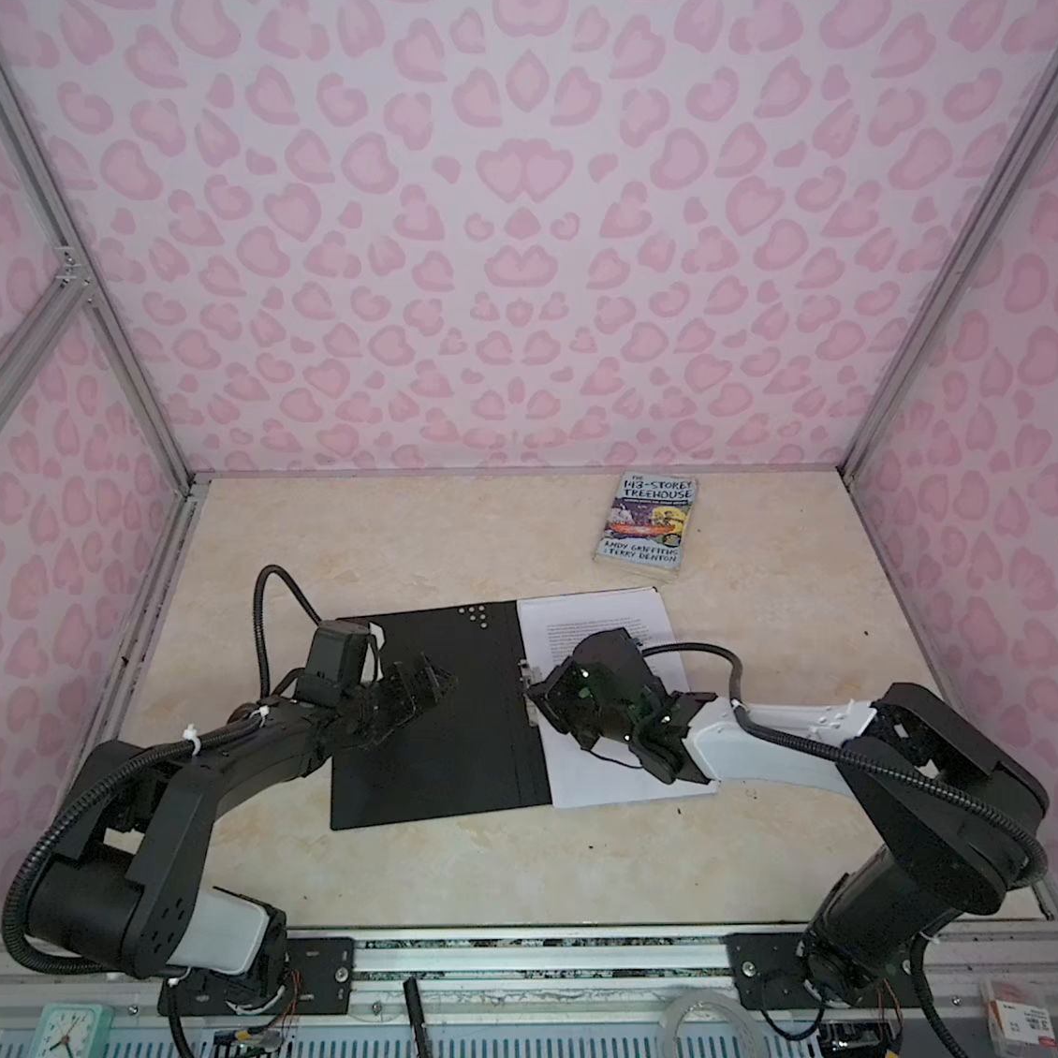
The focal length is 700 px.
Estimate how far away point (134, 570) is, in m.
1.139
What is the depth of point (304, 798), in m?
0.875
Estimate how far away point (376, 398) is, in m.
1.155
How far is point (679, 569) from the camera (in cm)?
107.4
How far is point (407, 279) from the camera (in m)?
0.996
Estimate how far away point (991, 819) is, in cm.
41.7
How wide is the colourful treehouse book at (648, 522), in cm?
13.9
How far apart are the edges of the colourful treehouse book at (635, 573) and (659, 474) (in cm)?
20.6
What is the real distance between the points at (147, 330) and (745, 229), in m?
0.871
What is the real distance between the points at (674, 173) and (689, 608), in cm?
59.9
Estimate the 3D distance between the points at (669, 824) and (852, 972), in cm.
24.3
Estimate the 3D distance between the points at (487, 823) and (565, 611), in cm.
32.5
